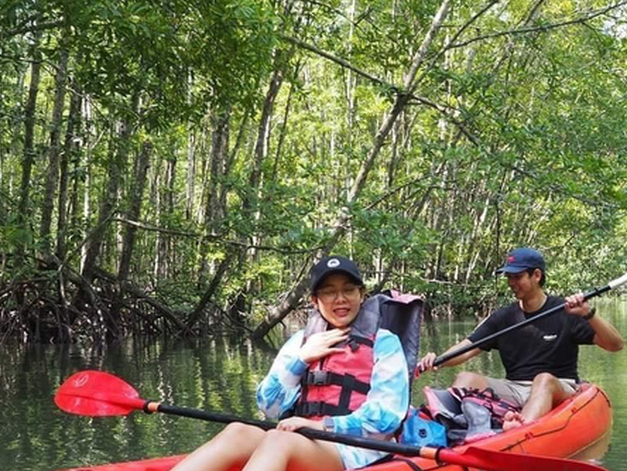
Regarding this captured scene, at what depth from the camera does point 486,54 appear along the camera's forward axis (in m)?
17.8

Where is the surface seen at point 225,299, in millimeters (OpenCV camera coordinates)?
(-1289, 929, 14946)

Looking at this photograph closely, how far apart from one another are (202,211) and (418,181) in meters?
5.78

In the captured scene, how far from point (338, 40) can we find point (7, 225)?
4.49 metres

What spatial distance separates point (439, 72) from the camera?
33.0ft

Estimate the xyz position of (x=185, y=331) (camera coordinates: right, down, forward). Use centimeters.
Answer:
(-177, 133, 1417)

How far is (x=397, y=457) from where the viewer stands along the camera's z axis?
4.36 metres

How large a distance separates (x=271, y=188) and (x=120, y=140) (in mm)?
1779

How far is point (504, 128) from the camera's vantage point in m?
9.69

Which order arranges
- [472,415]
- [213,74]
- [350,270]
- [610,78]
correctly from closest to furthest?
[350,270]
[472,415]
[213,74]
[610,78]

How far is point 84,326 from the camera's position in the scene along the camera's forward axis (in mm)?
13272

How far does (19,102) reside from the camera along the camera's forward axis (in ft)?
39.5

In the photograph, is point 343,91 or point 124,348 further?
point 343,91

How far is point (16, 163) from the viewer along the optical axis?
16.3 meters

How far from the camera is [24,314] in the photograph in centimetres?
1312

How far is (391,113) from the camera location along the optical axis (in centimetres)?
1080

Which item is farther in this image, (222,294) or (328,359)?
(222,294)

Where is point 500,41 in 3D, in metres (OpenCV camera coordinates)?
(3.37, -3.49, 18.36)

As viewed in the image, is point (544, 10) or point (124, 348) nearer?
point (124, 348)

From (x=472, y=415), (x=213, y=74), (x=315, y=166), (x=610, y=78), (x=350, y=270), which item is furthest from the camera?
(x=610, y=78)

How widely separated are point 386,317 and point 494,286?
1172 cm

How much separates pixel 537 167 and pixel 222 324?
670 centimetres

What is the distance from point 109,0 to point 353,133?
13.4 m
